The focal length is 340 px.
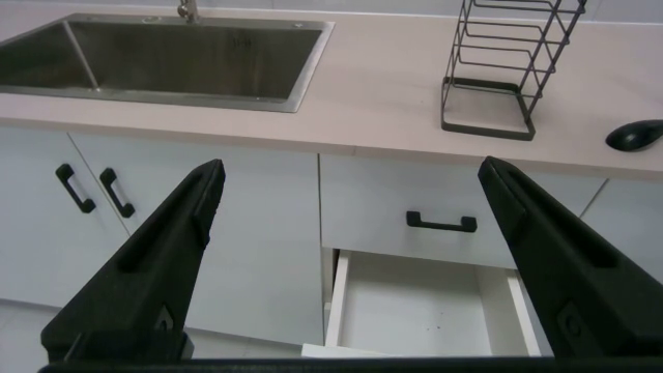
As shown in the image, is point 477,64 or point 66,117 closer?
point 66,117

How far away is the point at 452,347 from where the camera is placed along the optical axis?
0.66 m

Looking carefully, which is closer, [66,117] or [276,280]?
[66,117]

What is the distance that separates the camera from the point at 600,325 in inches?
2.87

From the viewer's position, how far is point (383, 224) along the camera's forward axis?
0.55 m

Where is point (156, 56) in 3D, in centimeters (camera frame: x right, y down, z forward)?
(-44.7, -35.2, 87.6)

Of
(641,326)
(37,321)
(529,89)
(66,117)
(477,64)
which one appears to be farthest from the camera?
(37,321)

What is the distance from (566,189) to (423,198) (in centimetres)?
18.8

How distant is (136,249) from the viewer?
0.08m

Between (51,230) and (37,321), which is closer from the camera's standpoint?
(51,230)

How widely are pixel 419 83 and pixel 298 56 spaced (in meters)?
0.36

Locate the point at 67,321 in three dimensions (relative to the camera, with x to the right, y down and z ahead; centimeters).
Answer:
(-5.1, 2.5, 6.7)

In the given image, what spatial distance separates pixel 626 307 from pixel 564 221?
1.18 inches

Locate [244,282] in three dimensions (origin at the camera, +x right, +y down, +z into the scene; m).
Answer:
(-0.180, 0.192, 0.725)

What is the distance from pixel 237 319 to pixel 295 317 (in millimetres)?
163

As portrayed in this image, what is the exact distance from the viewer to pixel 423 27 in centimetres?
80.0

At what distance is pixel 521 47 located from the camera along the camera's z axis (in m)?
0.72

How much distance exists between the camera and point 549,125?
0.47 metres

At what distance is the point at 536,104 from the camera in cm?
47.9

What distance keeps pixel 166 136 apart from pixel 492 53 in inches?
25.09

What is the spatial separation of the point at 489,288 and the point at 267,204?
471 millimetres

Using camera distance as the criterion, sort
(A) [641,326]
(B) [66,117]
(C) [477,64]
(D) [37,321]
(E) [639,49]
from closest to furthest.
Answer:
(A) [641,326]
(B) [66,117]
(C) [477,64]
(E) [639,49]
(D) [37,321]

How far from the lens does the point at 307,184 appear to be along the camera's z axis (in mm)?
510
